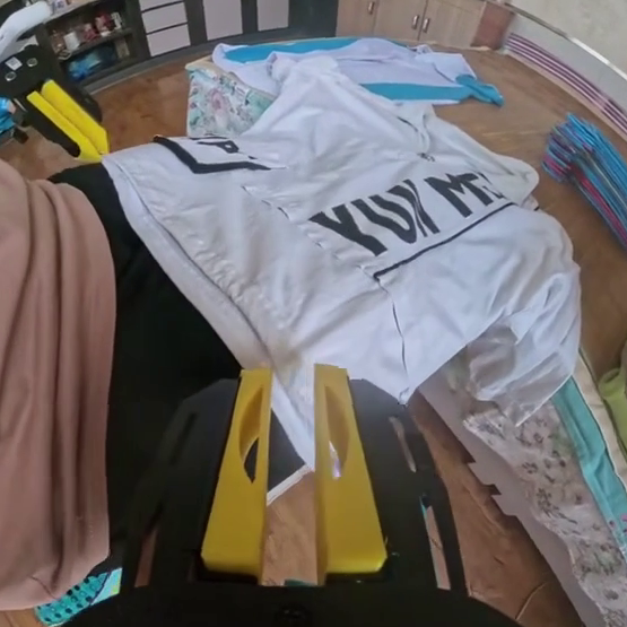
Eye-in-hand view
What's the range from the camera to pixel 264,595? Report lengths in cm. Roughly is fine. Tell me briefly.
The camera sees pixel 264,595 at a depth of 4 centimeters.
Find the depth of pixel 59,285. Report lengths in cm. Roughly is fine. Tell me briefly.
The estimated depth of pixel 59,285 from the camera is 21 centimeters.
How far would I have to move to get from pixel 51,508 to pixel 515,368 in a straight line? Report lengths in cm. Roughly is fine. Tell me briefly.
The real-world distance between pixel 51,508 and pixel 515,368 is approximately 67 centimeters.
